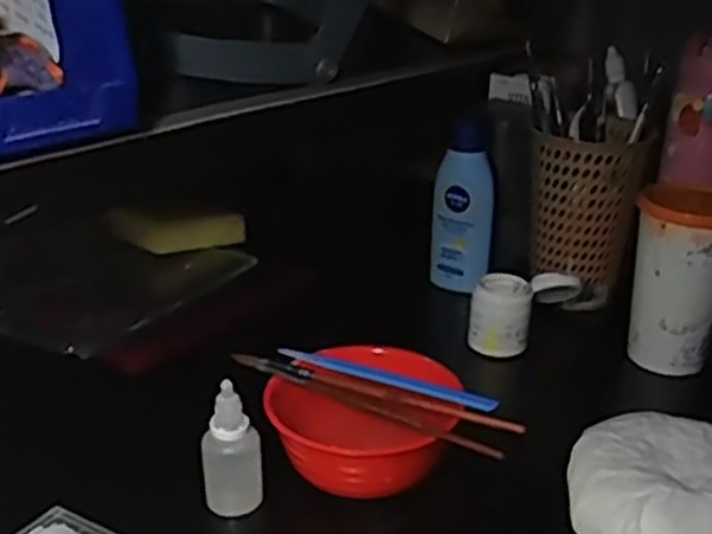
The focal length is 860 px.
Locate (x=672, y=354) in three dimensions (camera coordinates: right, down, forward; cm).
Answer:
(22.2, 6.1, 58.8)

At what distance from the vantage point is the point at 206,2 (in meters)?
0.725

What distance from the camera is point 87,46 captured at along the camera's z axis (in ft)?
1.502

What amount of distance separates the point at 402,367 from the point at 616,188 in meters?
0.254

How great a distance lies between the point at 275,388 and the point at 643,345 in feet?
0.904

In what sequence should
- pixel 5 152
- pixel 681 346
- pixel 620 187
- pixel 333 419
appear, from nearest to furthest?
pixel 5 152, pixel 333 419, pixel 681 346, pixel 620 187

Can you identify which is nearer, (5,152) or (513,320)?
(5,152)

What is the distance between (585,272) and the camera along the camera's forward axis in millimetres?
676

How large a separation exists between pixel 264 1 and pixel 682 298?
1.329ft

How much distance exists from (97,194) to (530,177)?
0.358 meters

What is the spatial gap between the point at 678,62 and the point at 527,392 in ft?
0.872

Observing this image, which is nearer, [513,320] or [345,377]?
[345,377]

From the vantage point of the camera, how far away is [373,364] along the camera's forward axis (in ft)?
1.656

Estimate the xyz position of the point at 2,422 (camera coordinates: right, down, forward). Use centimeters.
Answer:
(-23.5, 10.4, 58.6)

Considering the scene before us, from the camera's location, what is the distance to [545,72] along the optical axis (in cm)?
73.3

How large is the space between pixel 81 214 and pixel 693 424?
505 millimetres

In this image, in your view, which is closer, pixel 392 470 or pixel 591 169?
pixel 392 470

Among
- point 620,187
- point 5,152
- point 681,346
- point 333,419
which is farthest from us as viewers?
point 620,187

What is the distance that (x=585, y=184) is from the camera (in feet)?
2.103

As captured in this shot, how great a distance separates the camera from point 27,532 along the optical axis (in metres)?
0.437

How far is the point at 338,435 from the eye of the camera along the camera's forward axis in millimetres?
473

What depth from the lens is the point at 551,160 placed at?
0.646 meters

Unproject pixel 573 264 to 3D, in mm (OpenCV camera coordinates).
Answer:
(173, -2, 673)
